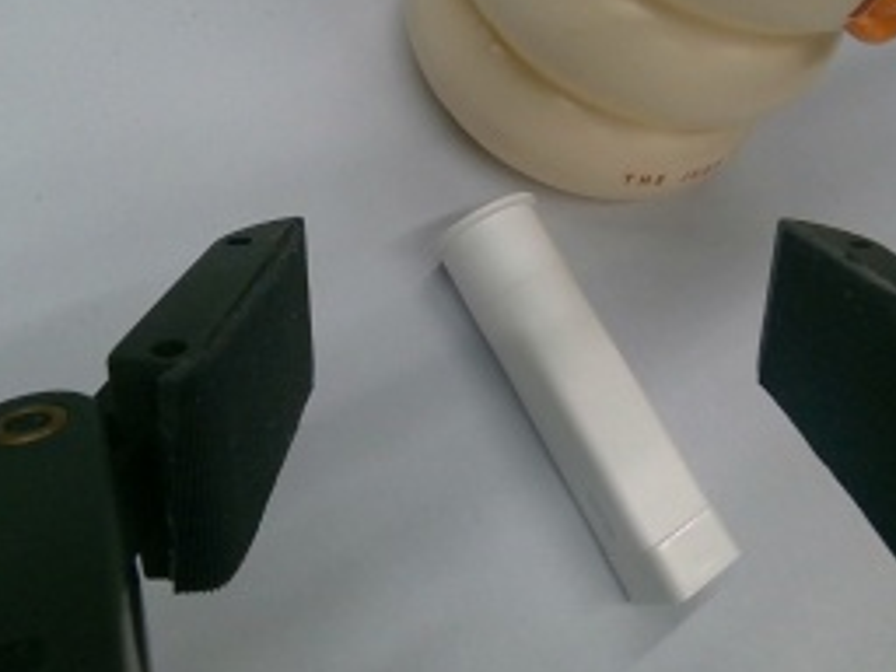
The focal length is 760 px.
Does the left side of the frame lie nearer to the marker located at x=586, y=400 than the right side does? no
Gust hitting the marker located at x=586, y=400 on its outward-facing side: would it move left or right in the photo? left
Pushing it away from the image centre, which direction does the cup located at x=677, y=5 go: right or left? right
